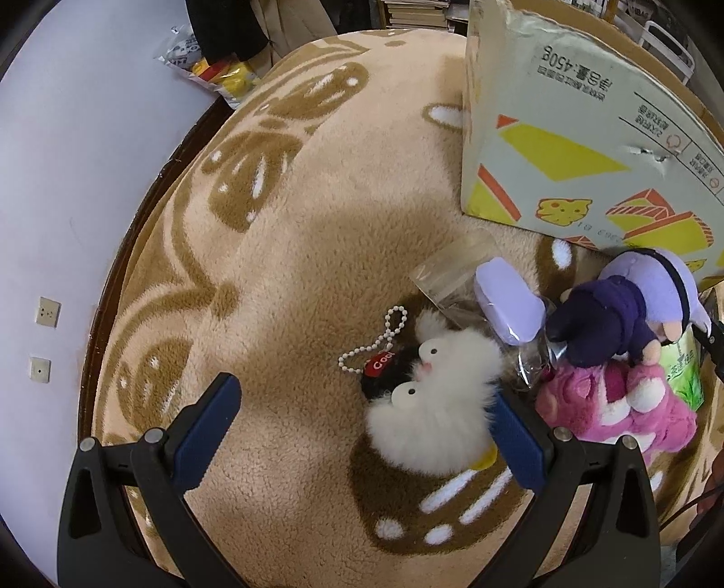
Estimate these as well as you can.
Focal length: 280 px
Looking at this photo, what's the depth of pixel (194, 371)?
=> 145mm.
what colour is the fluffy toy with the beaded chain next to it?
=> the fluffy toy is white.
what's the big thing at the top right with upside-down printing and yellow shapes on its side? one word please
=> box
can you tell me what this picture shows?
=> a gripper is reaching over a tan and brown patterned blanket with a fluffy white toy, some other plush toys and a big printed box on it.
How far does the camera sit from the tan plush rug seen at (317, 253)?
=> 154mm.
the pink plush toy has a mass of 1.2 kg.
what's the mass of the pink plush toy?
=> 1.2 kg
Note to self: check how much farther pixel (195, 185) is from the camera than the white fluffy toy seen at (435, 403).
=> 121mm.
